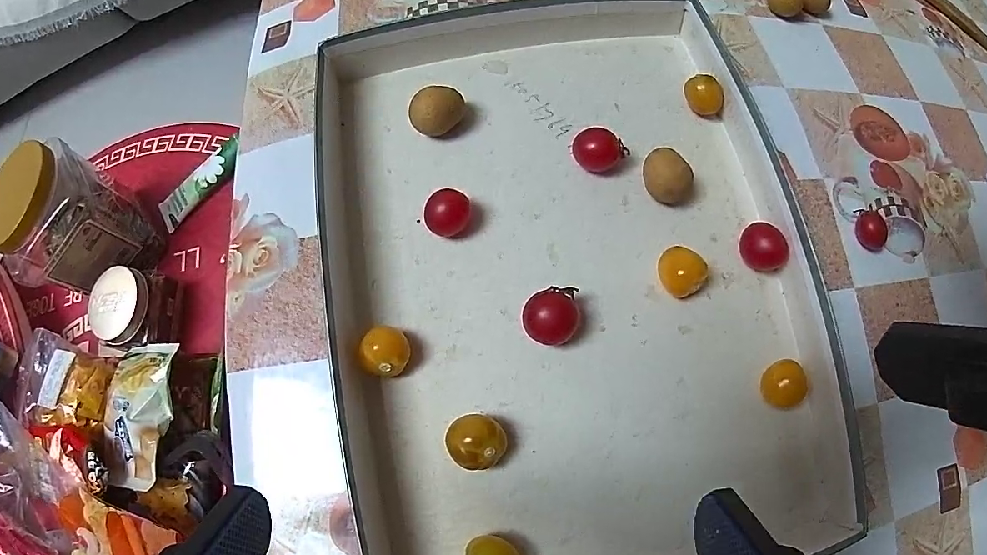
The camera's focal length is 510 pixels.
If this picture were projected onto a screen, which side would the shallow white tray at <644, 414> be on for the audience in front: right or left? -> right
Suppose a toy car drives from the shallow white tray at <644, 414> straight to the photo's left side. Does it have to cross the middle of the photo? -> yes
